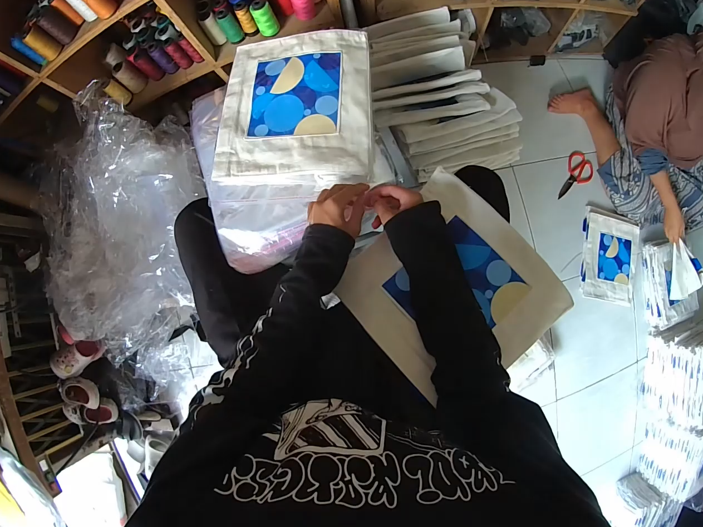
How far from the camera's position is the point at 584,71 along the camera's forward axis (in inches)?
38.10

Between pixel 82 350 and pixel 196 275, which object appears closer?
pixel 196 275

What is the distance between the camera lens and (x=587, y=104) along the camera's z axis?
0.922 metres

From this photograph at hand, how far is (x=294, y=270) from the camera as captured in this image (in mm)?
430

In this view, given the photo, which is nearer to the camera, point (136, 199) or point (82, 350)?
point (136, 199)

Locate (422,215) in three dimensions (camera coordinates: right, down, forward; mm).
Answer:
(97, -65, 458)

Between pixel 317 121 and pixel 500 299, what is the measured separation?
1.261 feet

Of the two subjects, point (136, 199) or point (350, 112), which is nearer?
point (350, 112)

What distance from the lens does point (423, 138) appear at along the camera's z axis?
2.301ft

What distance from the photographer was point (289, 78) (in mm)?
512

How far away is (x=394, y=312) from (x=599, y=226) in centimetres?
91.5

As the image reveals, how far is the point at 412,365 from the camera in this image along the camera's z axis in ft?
1.413

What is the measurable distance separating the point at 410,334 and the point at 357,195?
21.1 cm

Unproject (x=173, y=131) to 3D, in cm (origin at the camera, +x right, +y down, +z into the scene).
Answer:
(-41.9, -31.4, 69.0)

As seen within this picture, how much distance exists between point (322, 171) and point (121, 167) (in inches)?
20.83

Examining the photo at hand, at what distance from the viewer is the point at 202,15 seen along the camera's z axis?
0.615 metres

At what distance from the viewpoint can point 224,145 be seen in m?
0.519

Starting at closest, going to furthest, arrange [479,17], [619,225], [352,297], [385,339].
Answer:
[385,339]
[352,297]
[479,17]
[619,225]

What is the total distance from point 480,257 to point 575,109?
0.937m

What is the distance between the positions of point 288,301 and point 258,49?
47.5 centimetres

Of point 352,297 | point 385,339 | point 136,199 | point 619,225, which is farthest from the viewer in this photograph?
point 619,225

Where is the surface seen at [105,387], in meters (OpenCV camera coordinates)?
(-0.841, 0.434, 0.895)

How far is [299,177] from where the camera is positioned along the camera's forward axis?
21.04 inches
